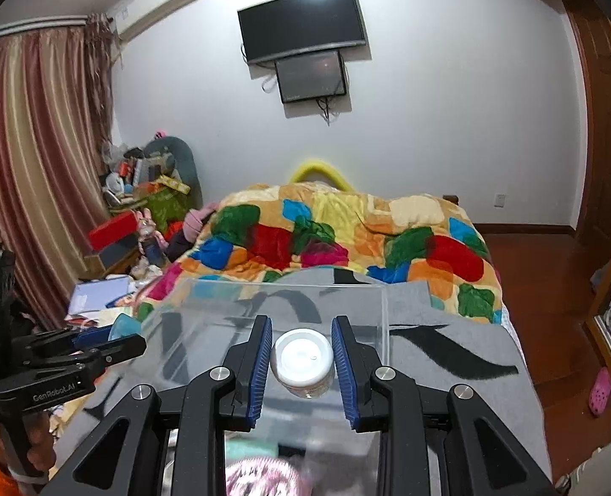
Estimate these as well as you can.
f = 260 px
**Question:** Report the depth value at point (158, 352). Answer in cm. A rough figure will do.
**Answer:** 30 cm.

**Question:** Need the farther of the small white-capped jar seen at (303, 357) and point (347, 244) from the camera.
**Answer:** Point (347, 244).

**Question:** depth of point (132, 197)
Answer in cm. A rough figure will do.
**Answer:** 154 cm.

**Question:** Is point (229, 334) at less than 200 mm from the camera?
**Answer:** No.

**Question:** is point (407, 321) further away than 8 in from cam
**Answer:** Yes.

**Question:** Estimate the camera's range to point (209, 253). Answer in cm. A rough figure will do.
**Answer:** 73 cm.

